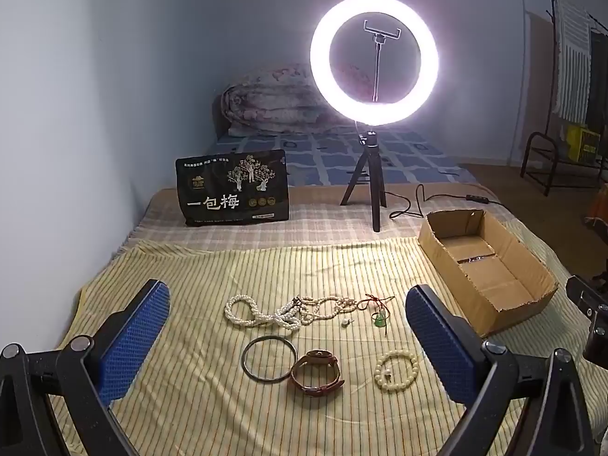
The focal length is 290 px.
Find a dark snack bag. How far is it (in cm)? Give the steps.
Location: (233, 194)
Endpoints: (177, 193), (288, 185)
Apparent size = √((288 − 177)² + (193 − 185)²) = 111 px
Actual size ≈ 23.9 cm
Distance from the camera = focal length × actual size ÷ apparent size = 290 × 23.9 ÷ 111 = 62.4 cm
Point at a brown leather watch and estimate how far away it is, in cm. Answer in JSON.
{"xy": [314, 373], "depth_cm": 30.4}
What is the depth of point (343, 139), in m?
1.251
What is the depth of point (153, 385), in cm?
27.7
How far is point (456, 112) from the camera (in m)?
1.698
